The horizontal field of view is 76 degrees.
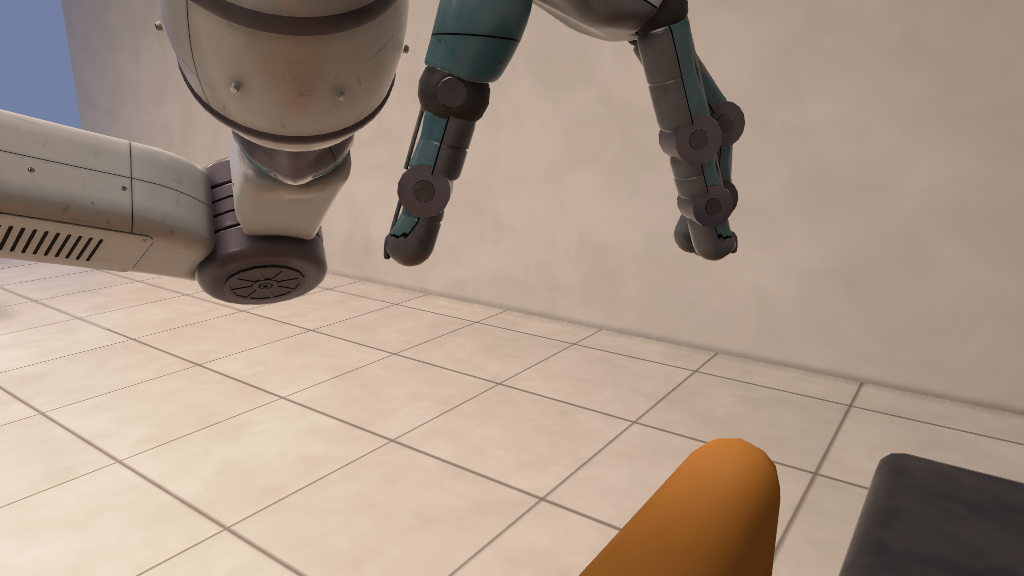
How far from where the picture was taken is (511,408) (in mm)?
2443

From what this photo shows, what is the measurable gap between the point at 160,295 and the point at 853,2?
3.93 metres

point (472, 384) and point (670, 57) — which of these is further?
point (472, 384)

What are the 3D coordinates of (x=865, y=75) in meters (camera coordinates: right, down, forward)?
(1.328, -0.798, 2.460)

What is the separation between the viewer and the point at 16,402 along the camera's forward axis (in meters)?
2.50

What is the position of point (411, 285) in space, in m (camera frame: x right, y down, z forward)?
(-0.631, -0.016, 4.114)

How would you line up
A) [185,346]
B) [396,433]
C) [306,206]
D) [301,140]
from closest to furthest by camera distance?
[301,140] < [306,206] < [396,433] < [185,346]

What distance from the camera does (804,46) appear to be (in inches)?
100.75

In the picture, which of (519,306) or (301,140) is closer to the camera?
(301,140)

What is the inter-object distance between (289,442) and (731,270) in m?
1.95

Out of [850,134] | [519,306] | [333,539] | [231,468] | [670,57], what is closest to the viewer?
[670,57]

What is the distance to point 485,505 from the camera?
1.83m

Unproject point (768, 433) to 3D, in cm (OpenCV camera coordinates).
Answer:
(88.0, 49.9, 224.8)

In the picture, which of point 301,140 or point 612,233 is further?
point 612,233

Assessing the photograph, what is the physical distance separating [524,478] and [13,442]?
1.72 m

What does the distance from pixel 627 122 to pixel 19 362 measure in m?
2.94

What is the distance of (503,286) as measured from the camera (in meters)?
3.68

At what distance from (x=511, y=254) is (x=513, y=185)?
378 mm

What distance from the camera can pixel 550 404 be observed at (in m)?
2.48

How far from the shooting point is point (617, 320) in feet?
10.82

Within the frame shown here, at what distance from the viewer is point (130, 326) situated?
341.2 centimetres

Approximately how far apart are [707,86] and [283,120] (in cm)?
24.4

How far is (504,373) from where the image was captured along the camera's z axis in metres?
2.78
